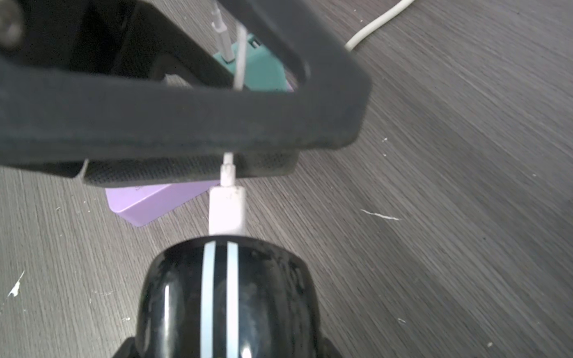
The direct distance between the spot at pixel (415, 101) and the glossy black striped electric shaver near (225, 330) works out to 8.8 inches.
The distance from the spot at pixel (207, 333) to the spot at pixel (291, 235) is 5.4 inches.
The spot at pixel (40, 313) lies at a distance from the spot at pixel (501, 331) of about 12.0 inches.
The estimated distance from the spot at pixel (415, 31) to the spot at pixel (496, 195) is 5.6 inches.
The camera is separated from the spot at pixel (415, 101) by 9.2 inches.
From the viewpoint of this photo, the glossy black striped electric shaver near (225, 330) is 2.4 inches away.
